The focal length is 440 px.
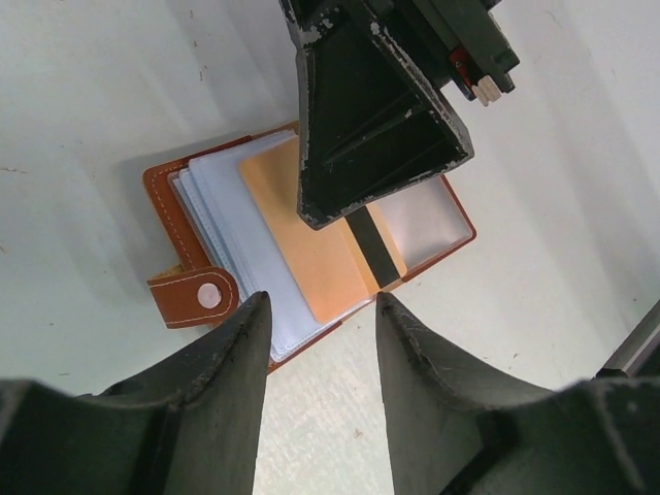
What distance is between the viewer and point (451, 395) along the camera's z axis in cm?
6.5

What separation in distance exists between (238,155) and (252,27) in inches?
2.99

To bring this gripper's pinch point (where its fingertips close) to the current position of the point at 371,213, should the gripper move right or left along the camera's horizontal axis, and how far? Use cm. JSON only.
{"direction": "right", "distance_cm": 2.3}

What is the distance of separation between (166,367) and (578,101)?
0.36 m

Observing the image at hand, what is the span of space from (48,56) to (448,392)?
21.2 centimetres

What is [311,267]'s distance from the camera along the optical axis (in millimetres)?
211

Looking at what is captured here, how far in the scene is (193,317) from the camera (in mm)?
173

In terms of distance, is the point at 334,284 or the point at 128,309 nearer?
the point at 128,309

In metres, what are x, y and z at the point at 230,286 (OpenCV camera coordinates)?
(-0.037, 0.015, 0.166)

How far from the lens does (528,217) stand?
300 mm

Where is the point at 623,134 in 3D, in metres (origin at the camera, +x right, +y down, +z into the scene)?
(0.236, -0.091, 0.355)

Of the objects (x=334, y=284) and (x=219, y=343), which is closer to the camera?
(x=219, y=343)

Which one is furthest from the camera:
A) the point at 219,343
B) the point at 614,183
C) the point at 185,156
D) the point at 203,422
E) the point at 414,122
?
the point at 614,183

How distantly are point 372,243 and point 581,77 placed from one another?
0.24 m

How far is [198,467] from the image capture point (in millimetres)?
64

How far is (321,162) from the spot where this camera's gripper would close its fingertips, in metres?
0.06

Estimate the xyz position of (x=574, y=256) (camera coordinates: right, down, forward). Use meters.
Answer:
(0.174, 0.006, 0.315)

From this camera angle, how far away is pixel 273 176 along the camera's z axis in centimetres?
21.2

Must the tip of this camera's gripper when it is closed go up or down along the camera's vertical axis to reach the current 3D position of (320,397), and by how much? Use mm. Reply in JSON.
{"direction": "down", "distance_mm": 58}

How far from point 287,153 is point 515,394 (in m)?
0.17

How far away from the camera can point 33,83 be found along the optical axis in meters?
0.18

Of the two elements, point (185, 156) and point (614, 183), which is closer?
point (185, 156)

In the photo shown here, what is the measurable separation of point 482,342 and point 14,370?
0.24m

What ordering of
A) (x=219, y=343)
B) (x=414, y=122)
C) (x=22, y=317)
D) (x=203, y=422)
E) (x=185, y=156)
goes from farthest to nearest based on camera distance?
(x=185, y=156), (x=22, y=317), (x=414, y=122), (x=219, y=343), (x=203, y=422)

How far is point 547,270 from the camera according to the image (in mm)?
302

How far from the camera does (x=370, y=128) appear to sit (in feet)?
0.51

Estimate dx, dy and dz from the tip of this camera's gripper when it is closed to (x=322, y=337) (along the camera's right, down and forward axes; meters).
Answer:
(-0.002, 0.028, 0.078)
